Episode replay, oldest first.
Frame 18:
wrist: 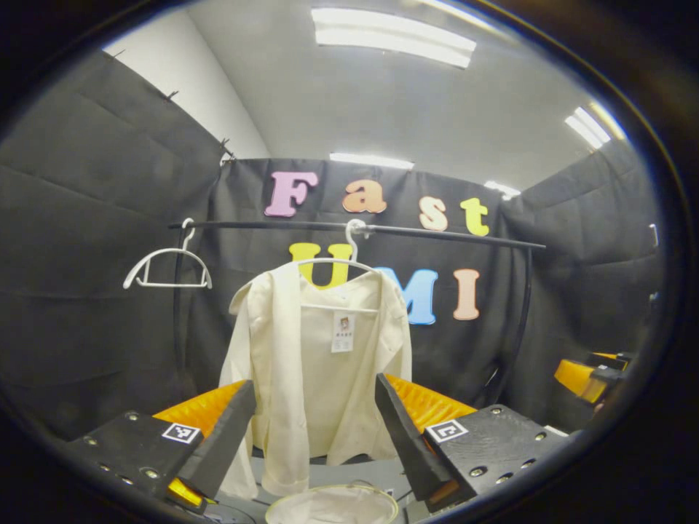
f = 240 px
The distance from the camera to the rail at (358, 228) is 46.6 cm.
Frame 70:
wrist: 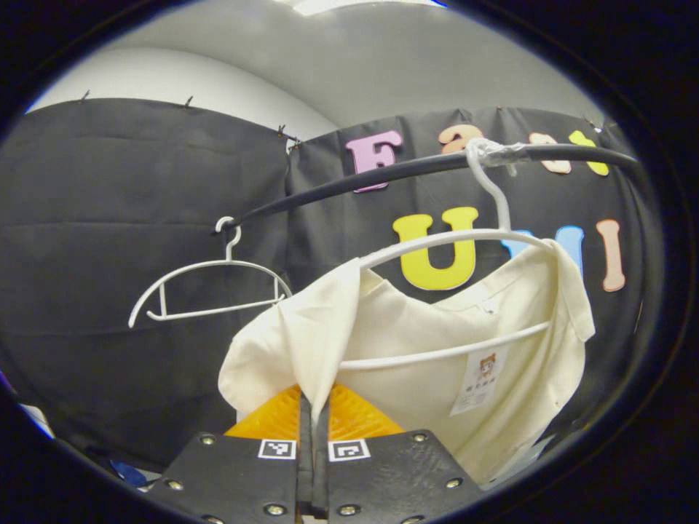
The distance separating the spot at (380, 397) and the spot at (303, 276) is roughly 92.5 cm.
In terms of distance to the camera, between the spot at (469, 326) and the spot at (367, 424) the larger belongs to the spot at (469, 326).
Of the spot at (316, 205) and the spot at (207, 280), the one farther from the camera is the spot at (316, 205).
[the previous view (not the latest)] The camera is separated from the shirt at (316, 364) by 43.6 cm.
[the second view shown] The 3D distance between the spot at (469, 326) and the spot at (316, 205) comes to 102.5 cm.
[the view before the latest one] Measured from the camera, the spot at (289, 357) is 29.6 cm away.
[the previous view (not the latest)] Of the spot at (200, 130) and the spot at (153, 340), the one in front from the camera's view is the spot at (153, 340).
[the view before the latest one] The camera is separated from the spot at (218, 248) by 110.3 cm.
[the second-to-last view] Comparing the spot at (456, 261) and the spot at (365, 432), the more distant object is the spot at (456, 261).
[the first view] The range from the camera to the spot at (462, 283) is 103.9 cm.
